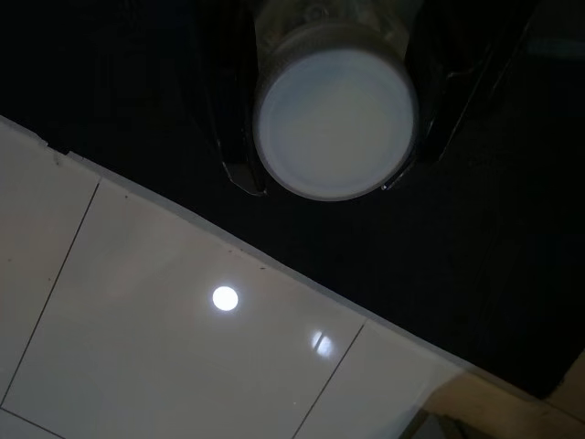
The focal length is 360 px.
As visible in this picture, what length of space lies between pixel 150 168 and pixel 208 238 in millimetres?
174

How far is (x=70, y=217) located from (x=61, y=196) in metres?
0.044

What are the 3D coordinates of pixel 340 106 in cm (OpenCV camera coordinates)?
(1.0, -2.4, 7.4)

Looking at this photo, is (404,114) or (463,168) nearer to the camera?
(404,114)

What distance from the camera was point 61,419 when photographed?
0.821m

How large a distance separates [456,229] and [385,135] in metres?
0.703

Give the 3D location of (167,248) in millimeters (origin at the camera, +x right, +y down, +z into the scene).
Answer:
(-252, 46, 732)

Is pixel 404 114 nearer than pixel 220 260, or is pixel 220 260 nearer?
pixel 404 114

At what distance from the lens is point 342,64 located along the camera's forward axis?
2.71 inches

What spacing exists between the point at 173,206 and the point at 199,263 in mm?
127

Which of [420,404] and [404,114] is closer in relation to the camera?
[404,114]

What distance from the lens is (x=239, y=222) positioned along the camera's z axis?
2.353 ft

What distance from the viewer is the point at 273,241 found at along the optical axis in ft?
2.379

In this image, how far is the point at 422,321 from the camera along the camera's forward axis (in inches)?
29.68

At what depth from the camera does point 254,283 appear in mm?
742

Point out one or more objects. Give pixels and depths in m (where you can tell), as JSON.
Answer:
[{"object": "black mat", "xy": [474, 238]}, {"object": "round white cap", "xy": [334, 123], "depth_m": 0.076}]

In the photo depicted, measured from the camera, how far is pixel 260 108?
0.074 m

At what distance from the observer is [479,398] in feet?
2.606
